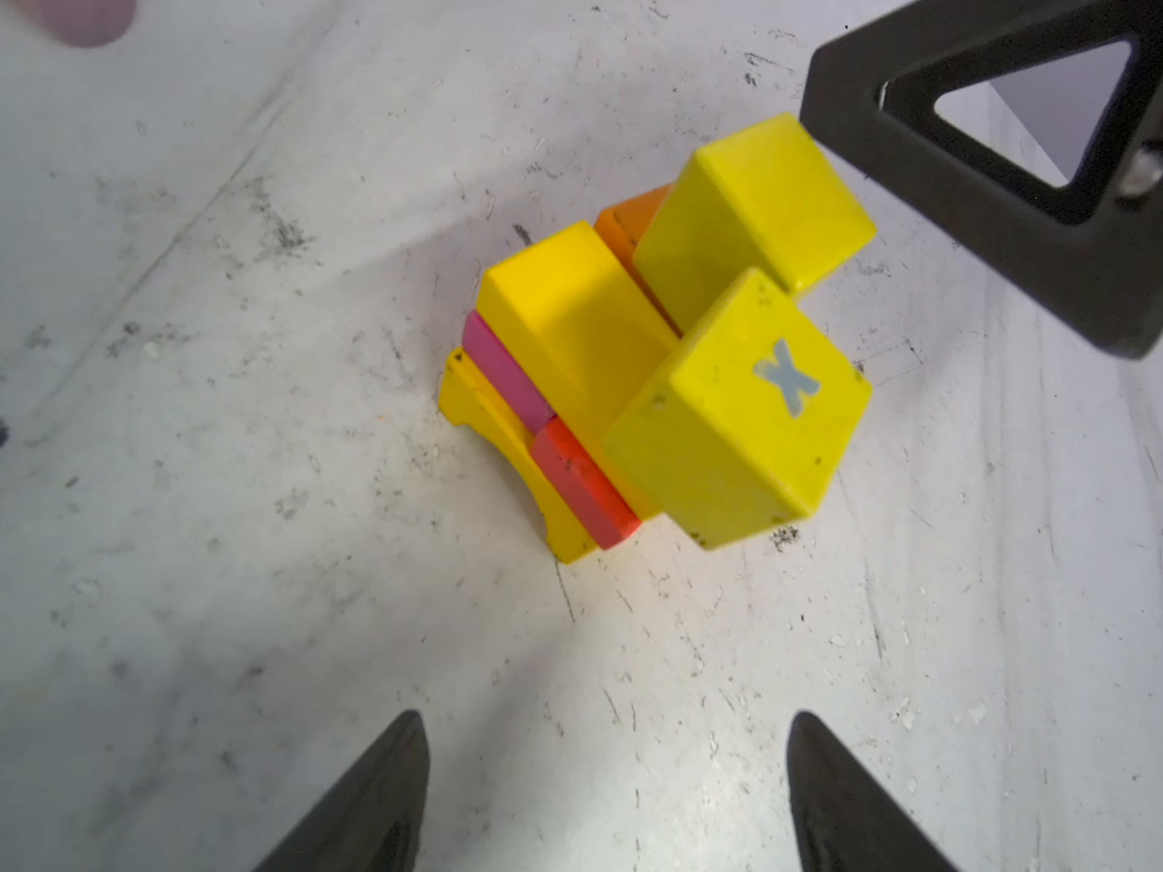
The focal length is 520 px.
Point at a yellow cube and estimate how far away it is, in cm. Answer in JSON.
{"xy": [568, 312], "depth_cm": 10.5}
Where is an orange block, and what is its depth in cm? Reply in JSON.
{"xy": [589, 493], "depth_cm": 11.2}
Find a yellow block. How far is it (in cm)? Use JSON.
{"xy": [736, 462], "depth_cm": 7.8}
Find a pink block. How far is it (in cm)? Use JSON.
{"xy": [486, 351], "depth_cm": 11.7}
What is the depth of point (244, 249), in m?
0.143
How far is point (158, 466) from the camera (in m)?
0.120
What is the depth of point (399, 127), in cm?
17.5
